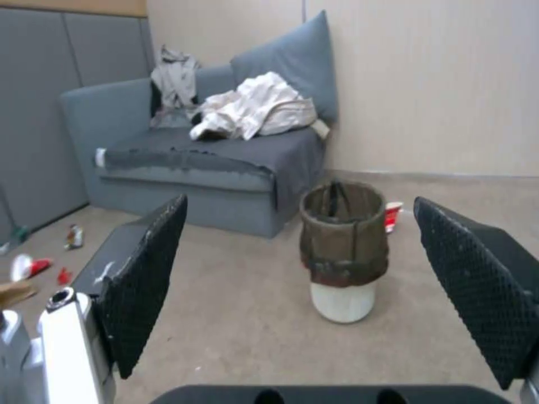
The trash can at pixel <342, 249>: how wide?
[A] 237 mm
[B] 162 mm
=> [A] 237 mm
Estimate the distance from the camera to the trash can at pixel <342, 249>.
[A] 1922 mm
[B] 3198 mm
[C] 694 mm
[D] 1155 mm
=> [C] 694 mm
